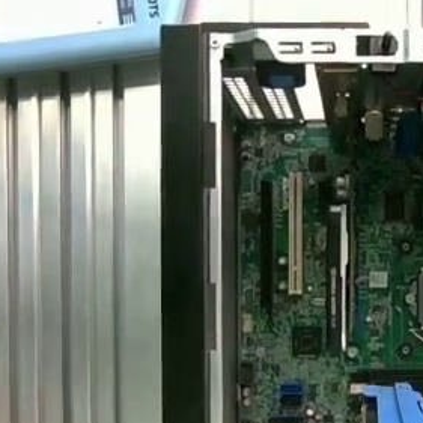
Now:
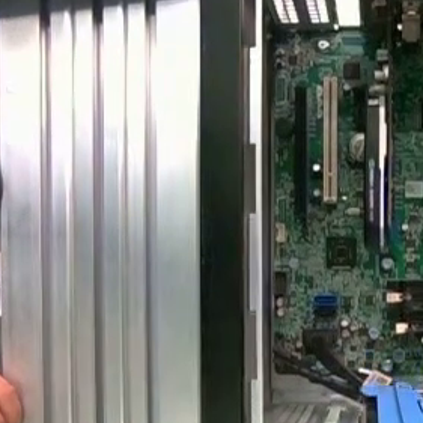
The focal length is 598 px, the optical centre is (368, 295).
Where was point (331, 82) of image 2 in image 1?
[296, 177]
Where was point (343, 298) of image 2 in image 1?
[309, 386]
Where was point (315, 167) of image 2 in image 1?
[281, 260]
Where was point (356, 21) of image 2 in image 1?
[320, 116]
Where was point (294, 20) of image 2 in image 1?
[259, 116]
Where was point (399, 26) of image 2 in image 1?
[363, 120]
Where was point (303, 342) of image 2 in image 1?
out of view
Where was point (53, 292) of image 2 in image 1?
[21, 376]
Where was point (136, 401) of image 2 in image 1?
out of view
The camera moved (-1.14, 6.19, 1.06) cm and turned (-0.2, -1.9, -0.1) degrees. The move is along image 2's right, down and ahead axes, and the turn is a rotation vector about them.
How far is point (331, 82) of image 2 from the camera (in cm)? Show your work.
Same point in image 1: (296, 177)
Lens distortion: small
With the camera's turn undone = (296, 177) rotated by (0.2, 1.9, 0.1) degrees = (316, 175)
Shift in y = 175 - 82 = 93 px
Pixels from centre = 175 - 295 = -120 px
Depth = (focal length * move down - pixels from centre * move ahead) / shift = (598 * 6.19 - (-120) * 1.06) / 93 = (3701.62 - (-127.2)) / 93 = 3828.82 / 93 = 41.2 cm
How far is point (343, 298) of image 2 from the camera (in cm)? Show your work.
Same point in image 1: (309, 386)
Lens distortion: small
With the camera's turn undone = (309, 386) rotated by (0.2, 1.9, 0.1) degrees = (329, 384)
Shift in y = 384 - 298 = 86 px
Pixels from centre = 384 - 295 = 89 px
Depth = (focal length * move down - pixels from centre * move ahead) / shift = (598 * 6.19 - 89 * 1.06) / 86 = (3701.62 - 94.34) / 86 = 3607.28 / 86 = 41.9 cm
